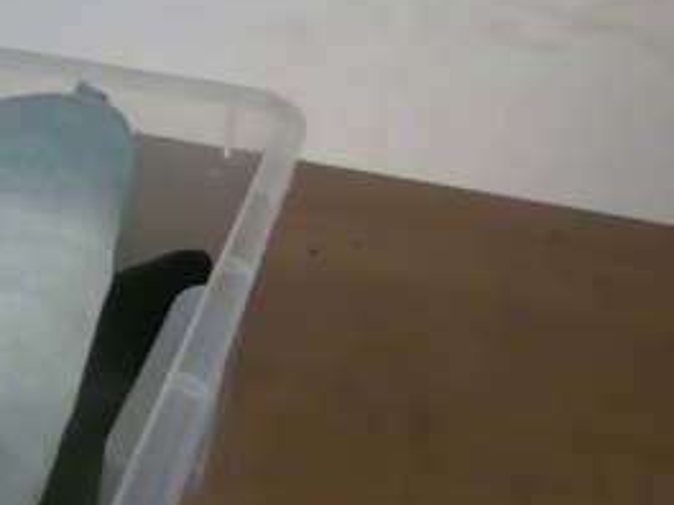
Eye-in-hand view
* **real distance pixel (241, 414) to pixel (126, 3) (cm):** 36.0
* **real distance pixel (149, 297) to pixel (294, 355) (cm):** 13.4
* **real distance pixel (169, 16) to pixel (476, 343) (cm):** 33.2
